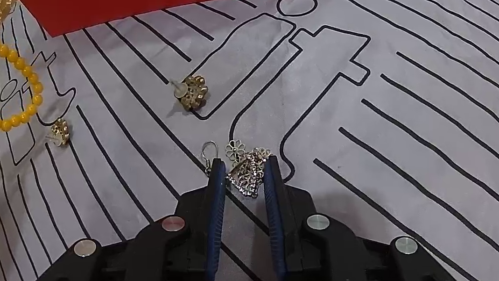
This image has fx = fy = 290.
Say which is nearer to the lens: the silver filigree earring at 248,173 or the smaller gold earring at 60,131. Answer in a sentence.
In the depth comparison of the silver filigree earring at 248,173 and the smaller gold earring at 60,131, the closer one is the silver filigree earring.
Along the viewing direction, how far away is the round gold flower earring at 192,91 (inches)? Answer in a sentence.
The distance from the camera to the round gold flower earring at 192,91 is 6.0 inches.
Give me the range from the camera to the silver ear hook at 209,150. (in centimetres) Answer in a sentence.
The camera is separated from the silver ear hook at 209,150 by 13.9 centimetres.
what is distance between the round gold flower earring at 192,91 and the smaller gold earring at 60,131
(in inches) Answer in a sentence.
The round gold flower earring at 192,91 and the smaller gold earring at 60,131 are 3.8 inches apart.
